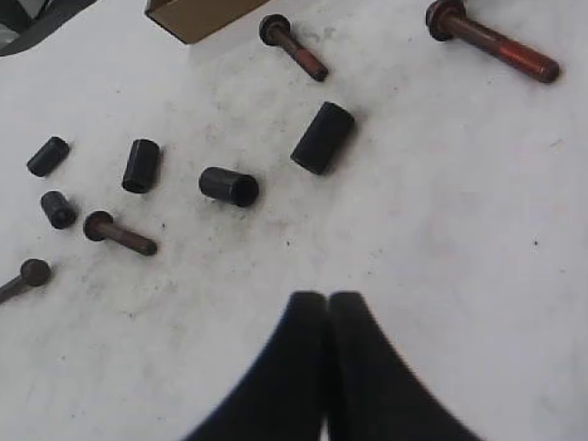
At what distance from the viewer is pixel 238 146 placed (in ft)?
1.18

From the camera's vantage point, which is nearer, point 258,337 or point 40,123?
point 258,337

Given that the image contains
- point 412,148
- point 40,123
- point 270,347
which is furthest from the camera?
point 40,123

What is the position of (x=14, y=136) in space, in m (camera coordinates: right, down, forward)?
(-0.268, -0.082, 0.609)

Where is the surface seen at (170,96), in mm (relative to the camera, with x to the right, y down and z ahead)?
(-88, -89, 441)

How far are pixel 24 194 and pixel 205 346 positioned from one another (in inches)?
11.79

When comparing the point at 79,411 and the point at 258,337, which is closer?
the point at 258,337

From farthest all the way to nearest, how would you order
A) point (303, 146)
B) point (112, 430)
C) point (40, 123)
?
1. point (40, 123)
2. point (112, 430)
3. point (303, 146)

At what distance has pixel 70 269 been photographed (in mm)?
423

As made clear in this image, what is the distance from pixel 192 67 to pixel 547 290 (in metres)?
0.31

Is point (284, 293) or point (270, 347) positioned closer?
point (270, 347)

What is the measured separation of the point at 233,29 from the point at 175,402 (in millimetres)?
249

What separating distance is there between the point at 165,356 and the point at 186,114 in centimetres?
16.6

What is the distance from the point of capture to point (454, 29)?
27.4 centimetres

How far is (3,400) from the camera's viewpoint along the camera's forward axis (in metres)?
0.41

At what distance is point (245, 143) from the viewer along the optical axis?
0.36 meters

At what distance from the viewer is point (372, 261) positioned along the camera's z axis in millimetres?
260

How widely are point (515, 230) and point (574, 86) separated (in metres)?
0.06

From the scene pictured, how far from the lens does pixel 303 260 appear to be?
0.29m

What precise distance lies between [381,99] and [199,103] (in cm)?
15.6

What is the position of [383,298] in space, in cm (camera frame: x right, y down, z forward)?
(3.6, 3.1, 24.9)

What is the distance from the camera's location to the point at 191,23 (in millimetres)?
449

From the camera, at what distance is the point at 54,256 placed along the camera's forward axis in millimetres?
446
